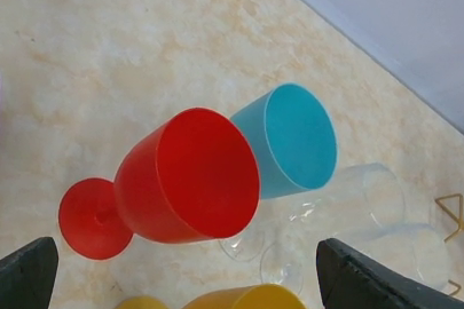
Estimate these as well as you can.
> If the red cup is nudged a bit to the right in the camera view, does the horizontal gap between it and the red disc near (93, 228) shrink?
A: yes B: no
B
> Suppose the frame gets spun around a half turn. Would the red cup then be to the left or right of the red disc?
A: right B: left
B
